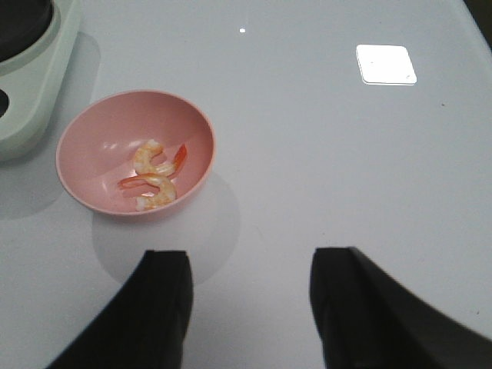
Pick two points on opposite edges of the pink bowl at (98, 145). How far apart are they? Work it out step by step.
Physical span ~ 13.1 cm
Opposite edges: (56, 153), (214, 153)
Span in the image = 214 - 56 = 158 px
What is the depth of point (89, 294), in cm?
31.8
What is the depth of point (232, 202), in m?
0.37
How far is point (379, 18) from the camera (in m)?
0.54
